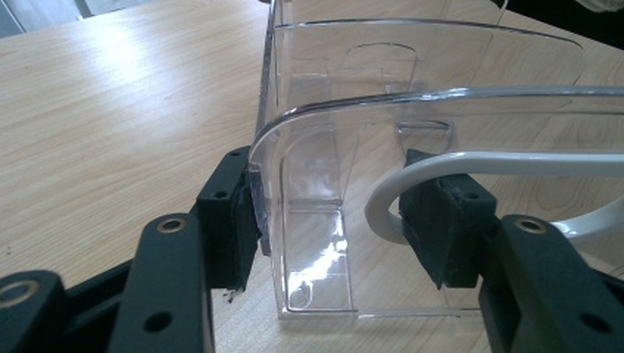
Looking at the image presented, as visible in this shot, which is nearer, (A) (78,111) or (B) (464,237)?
(B) (464,237)

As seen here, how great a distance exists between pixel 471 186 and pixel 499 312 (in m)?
0.03

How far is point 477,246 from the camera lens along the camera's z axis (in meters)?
0.08

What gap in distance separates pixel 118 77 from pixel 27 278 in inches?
12.21

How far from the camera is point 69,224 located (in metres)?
0.20

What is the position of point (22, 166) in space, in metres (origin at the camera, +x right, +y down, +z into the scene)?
(-0.213, -0.007, 0.234)

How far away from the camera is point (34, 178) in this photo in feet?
0.75

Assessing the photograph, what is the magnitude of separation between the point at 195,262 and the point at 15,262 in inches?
7.85

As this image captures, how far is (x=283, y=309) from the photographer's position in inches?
6.98

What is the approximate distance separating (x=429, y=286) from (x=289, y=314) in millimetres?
84

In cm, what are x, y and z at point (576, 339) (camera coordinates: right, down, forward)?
(3.9, 2.4, 4.7)

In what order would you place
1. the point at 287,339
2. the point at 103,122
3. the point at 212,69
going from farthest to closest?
1. the point at 212,69
2. the point at 103,122
3. the point at 287,339

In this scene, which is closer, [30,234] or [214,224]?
[214,224]

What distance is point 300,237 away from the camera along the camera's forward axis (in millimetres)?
203

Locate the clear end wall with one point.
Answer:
(309, 183)

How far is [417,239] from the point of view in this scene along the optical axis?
0.10 meters

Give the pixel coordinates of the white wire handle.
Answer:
(471, 162)

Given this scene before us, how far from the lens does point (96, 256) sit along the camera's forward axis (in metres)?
0.19

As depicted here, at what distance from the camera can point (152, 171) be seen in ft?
0.78
